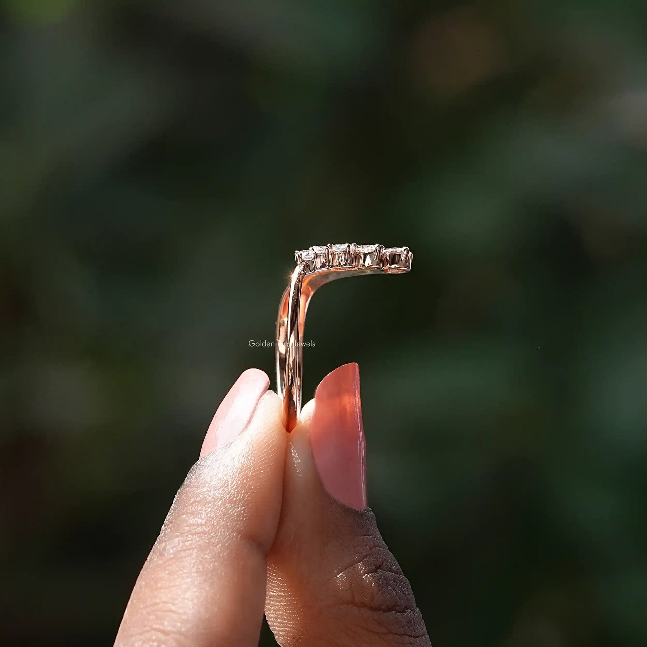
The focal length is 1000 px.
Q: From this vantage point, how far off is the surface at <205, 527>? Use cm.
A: 9.3
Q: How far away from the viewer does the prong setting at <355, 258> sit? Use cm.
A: 10.6
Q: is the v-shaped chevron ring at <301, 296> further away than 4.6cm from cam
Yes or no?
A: yes
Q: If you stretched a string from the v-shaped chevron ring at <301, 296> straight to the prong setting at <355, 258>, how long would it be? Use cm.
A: 0.7
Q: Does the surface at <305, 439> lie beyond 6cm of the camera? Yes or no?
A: yes
